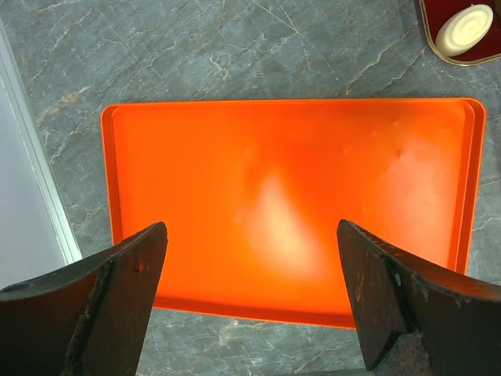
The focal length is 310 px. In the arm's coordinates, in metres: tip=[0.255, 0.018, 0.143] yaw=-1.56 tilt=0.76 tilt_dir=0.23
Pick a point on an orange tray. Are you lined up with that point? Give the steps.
Orange tray: pixel (251, 182)
Where the gripper would land if lowered straight down: (282, 188)
Gap right in the image ≈ -0.029 m
Gap up in the image ≈ 0.005 m
Image right, in the arm's axes = (cos(yaw), sin(yaw)) = (cos(-1.56), sin(-1.56)) = (0.011, -1.000)
Image up, in the arm's axes = (-sin(yaw), cos(yaw)) = (1.000, 0.011)
Move = gap right × image right + gap up × image up = -0.029 × (0.011, -1.000) + 0.005 × (1.000, 0.011) = (0.005, 0.029) m
Goal = tip + move = (0.255, 0.018) + (0.005, 0.029) = (0.260, 0.047) m
Length of the move = √(0.005² + 0.029²) = 0.029 m
Lined up (within 0.02 m)? 0.029 ≥ 0.02, so no
